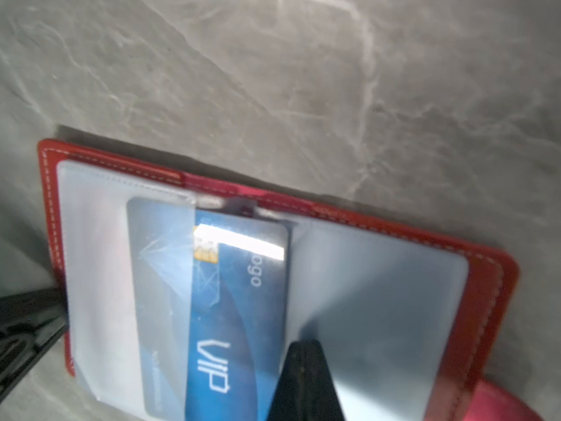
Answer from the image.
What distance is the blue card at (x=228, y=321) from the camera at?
That's 10.3 cm.
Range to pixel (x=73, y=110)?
It's about 10.9 cm away.
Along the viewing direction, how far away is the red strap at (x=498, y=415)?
8.5 cm from the camera.
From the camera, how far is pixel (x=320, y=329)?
About 9.5 cm.
